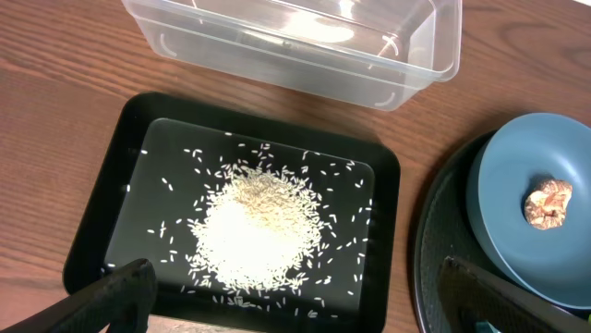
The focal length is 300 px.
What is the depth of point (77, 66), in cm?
31.5
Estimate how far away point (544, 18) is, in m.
0.441
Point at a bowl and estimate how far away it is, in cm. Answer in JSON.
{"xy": [536, 151], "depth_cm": 36.1}
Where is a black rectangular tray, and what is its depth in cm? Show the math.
Position in the image: (127, 211)
Opposite edges: (94, 189), (390, 257)
Span in pixels = sqrt((390 - 94)^2 + (257 - 189)^2) = 304 px
Physical span ≈ 27.6 cm
Distance from the camera = focal length * physical span / span in pixels = 300 * 27.6 / 304 = 27.2 cm
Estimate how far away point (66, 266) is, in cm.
23.4
